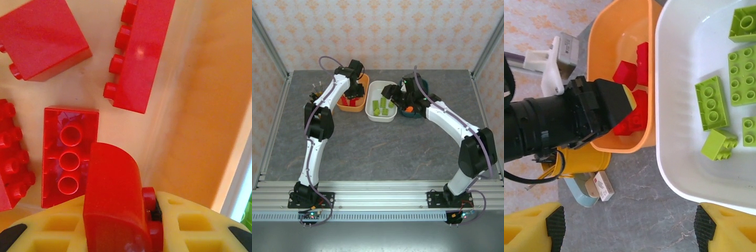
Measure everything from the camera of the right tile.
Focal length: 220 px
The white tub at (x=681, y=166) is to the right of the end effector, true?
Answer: Yes
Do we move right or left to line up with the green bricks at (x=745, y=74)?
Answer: Right
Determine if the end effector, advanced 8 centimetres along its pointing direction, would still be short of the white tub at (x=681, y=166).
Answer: Yes
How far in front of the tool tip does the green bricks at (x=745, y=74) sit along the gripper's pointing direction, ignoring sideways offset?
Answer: Around 175 millimetres
